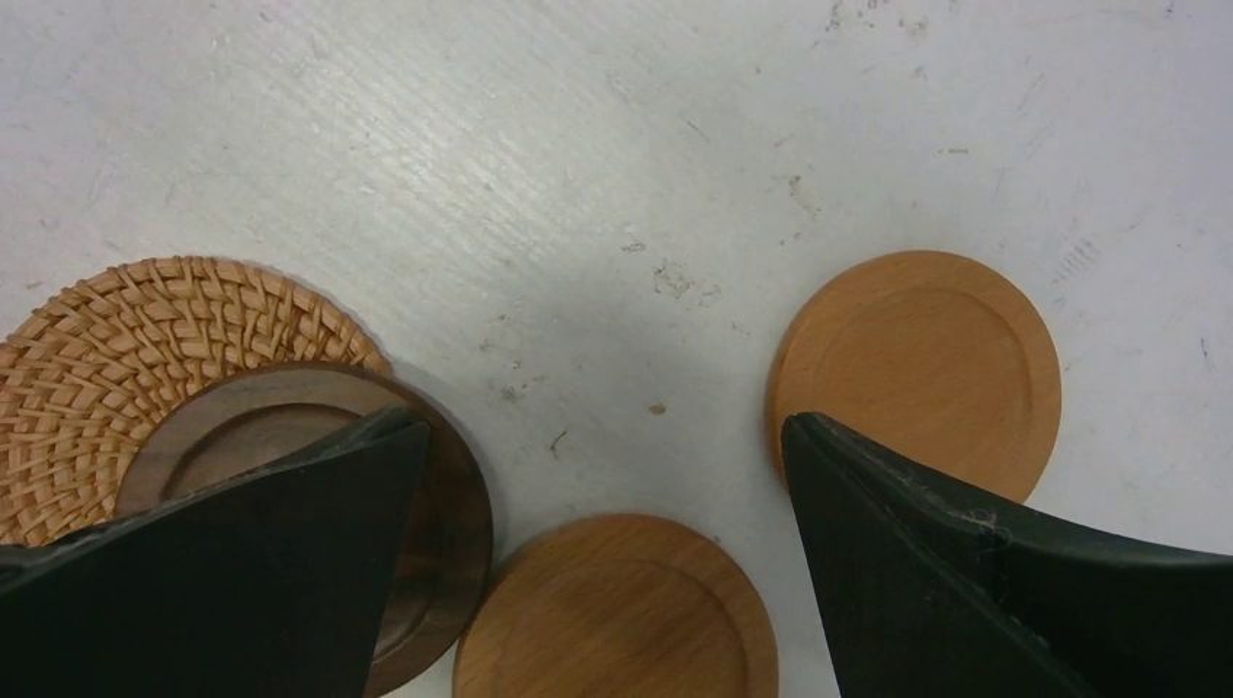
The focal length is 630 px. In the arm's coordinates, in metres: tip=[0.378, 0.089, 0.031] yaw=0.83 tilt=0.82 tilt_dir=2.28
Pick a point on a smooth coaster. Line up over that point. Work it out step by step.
Smooth coaster: pixel (918, 355)
Spot straight below the gripper: (589, 408)
Gap right in the image ≈ 0.095 m
Gap up in the image ≈ 0.015 m
Image right, in the arm's axes = (cos(yaw), sin(yaw)) = (cos(0.83), sin(0.83)) = (0.675, 0.738)
Image up, in the arm's axes = (-sin(yaw), cos(yaw)) = (-0.738, 0.675)
Move = gap right × image right + gap up × image up = 0.095 × (0.675, 0.738) + 0.015 × (-0.738, 0.675) = (0.053, 0.080) m
New position = tip + move = (0.378, 0.089) + (0.053, 0.080) = (0.431, 0.169) m
Distance to move = √(0.053² + 0.080²) = 0.096 m
Lined up before moving (within 0.02 m)? 0.096 ≥ 0.02, so no
